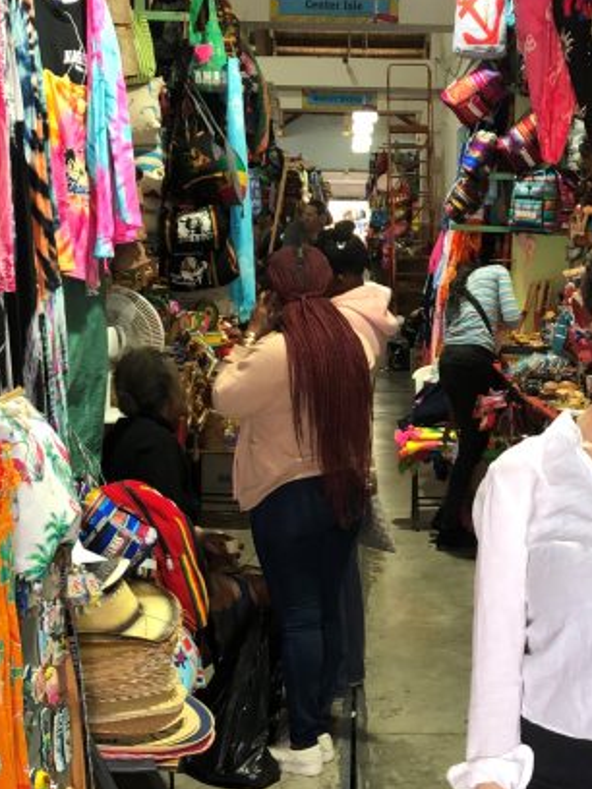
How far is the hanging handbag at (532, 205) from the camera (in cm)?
603.5
